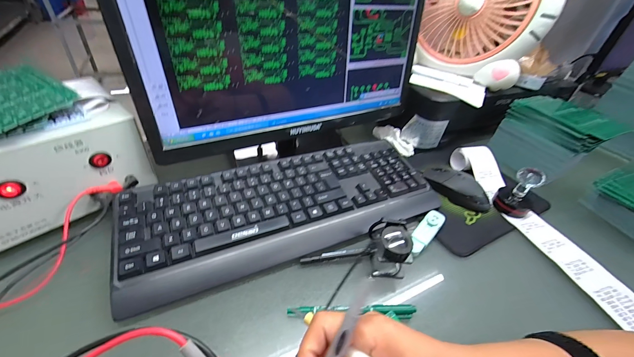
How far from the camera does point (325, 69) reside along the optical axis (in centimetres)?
40.9

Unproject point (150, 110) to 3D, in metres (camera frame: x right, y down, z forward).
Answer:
(-0.200, -0.081, 0.325)

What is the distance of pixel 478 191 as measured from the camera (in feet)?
1.441

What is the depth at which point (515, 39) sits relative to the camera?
18.23 inches

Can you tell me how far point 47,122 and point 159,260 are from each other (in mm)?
191

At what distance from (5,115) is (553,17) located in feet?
2.398

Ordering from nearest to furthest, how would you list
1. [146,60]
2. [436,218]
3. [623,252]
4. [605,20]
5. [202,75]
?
[146,60] → [202,75] → [436,218] → [623,252] → [605,20]

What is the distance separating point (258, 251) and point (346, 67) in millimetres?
305

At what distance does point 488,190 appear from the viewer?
481mm

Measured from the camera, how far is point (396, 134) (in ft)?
1.808

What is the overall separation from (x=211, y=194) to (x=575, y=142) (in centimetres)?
57.1

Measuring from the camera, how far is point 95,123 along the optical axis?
1.024ft

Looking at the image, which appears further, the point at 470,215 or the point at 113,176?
the point at 470,215

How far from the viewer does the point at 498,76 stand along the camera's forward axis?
0.485 m

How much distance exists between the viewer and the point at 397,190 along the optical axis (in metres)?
0.412

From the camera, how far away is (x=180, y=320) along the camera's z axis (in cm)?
26.3

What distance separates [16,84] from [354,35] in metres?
0.427

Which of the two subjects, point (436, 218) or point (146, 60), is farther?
point (436, 218)

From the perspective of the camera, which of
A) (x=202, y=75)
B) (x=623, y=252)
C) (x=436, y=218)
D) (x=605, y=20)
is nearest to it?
(x=202, y=75)

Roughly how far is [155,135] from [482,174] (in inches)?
20.40

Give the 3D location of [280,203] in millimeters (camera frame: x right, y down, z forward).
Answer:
(-49, 33, 364)

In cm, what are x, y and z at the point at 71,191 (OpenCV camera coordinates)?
(-29.1, 1.5, 32.0)

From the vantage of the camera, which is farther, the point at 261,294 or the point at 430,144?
the point at 430,144
